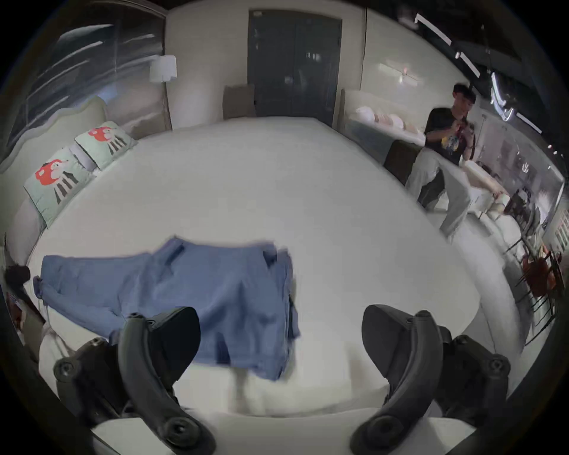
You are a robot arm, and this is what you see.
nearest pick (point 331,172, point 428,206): point 331,172
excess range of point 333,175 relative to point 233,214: 0.134 metres
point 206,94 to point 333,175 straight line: 2.753 metres
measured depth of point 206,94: 1.882 metres
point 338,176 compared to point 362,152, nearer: point 338,176
